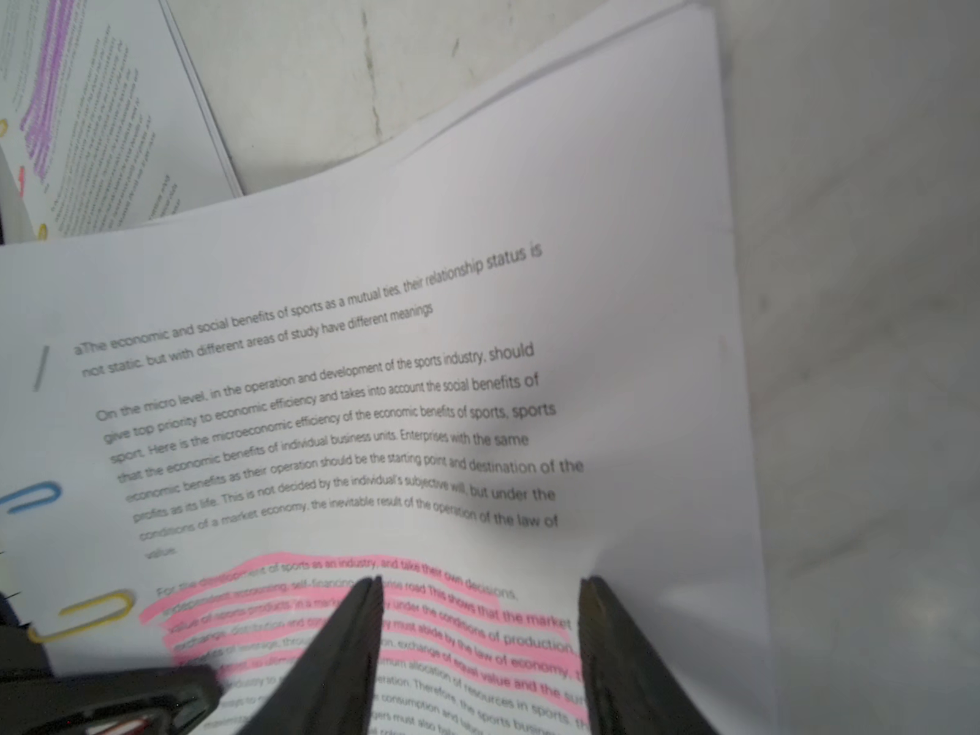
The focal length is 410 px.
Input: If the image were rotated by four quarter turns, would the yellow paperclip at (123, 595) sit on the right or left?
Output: left
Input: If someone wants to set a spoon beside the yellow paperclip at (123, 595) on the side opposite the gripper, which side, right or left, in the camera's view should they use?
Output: left
